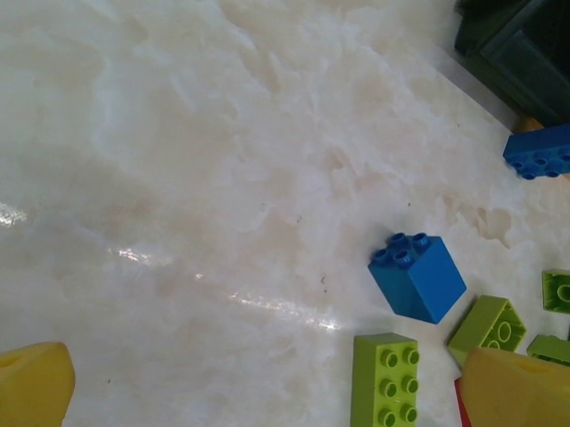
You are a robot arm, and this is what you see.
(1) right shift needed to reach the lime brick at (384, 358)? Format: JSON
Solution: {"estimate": true}
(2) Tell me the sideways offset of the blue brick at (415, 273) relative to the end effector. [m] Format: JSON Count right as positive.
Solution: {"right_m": 0.080}
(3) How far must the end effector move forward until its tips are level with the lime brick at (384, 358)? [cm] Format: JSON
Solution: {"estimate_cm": 8.9}
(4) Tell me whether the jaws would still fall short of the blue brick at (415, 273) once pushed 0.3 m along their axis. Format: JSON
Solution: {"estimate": false}
